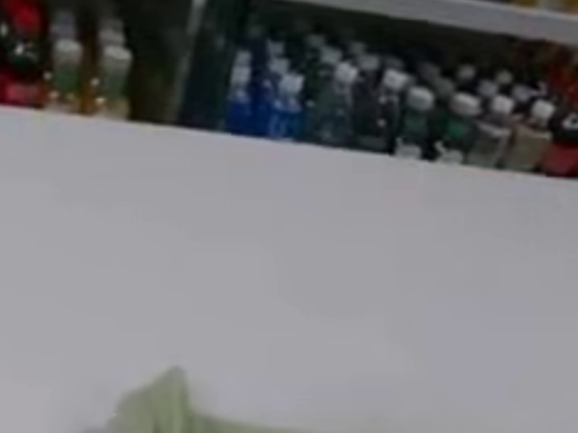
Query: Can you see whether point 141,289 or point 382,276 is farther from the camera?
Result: point 382,276
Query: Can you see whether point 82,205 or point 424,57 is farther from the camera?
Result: point 424,57
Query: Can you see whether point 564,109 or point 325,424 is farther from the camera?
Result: point 564,109
